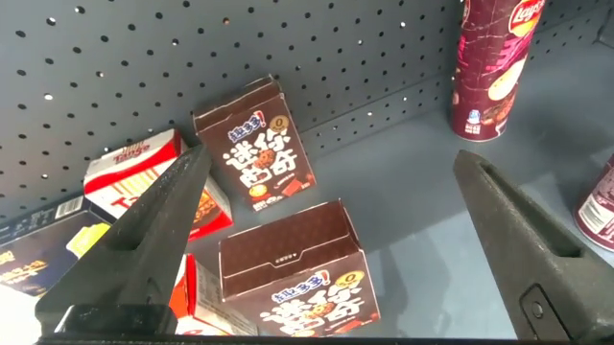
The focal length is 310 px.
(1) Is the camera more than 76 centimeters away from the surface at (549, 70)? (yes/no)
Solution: No.
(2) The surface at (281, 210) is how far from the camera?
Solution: 40.5 centimeters.
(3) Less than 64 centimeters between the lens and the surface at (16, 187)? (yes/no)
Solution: Yes.
